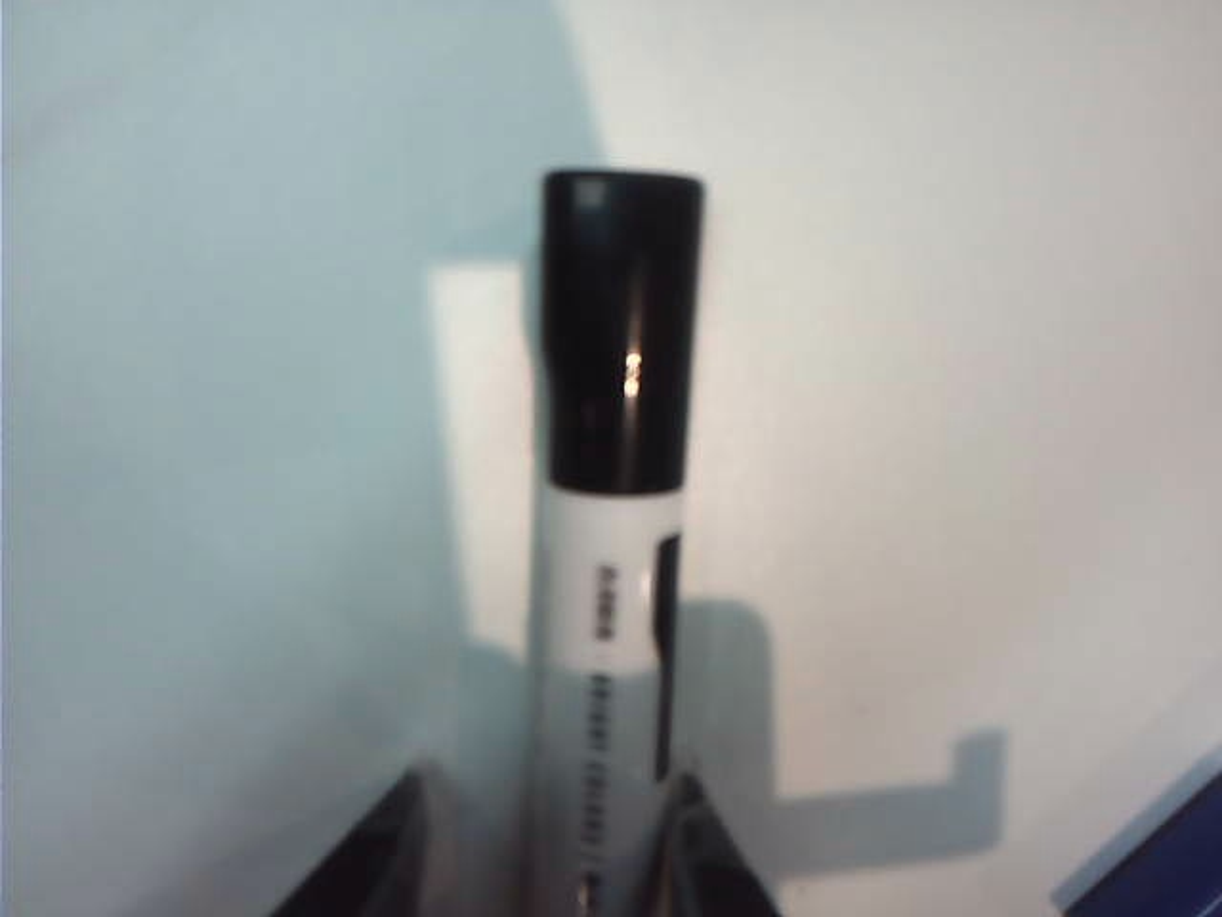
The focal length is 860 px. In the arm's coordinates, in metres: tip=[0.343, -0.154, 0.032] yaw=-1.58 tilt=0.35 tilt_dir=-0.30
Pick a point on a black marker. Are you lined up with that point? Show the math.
Black marker: pixel (613, 518)
Where the gripper would land: (542, 808)
Gap right in the picture ≈ 0.006 m
Gap up in the picture ≈ 0.036 m
Picture right, in the arm's axes = (cos(yaw), sin(yaw)) = (cos(-1.58), sin(-1.58)) = (-0.009, -1.000)
Picture up, in the arm's axes = (-sin(yaw), cos(yaw)) = (1.000, -0.009)
Move = gap right * picture right + gap up * picture up = 0.006 * (-0.009, -1.000) + 0.036 * (1.000, -0.009) = (0.036, -0.006) m
Goal = tip + move = (0.343, -0.154) + (0.036, -0.006) = (0.379, -0.160) m
Distance to move = sqrt(0.036^2 + (-0.006)^2) = 0.036 m
Lined up (within 0.02 m)? 0.036 >= 0.02, so no
